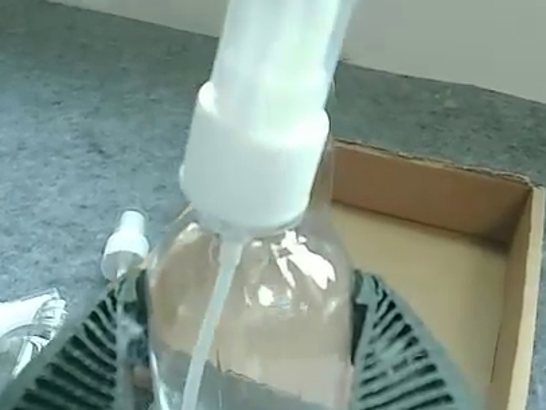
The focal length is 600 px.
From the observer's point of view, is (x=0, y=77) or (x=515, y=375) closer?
(x=515, y=375)

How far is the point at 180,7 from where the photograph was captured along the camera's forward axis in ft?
1.762

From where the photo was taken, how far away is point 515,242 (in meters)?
0.300

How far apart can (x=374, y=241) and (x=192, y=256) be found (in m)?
0.230

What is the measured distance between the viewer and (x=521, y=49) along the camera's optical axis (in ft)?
1.396

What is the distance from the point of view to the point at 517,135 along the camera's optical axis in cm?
40.7

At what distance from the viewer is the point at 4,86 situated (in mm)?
462

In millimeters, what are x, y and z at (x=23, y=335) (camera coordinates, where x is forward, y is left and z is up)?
(276, 111, -58)

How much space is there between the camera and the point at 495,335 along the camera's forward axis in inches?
10.86

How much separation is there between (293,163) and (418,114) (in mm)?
356

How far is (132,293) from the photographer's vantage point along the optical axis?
11.1 cm

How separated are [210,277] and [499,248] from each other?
251 mm

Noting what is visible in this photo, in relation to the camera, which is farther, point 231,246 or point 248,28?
point 231,246

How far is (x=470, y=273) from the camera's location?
30.5cm

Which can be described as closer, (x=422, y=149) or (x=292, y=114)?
(x=292, y=114)

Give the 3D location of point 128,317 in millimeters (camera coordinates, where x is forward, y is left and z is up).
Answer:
(106, 25, -20)

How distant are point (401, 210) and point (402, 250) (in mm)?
26

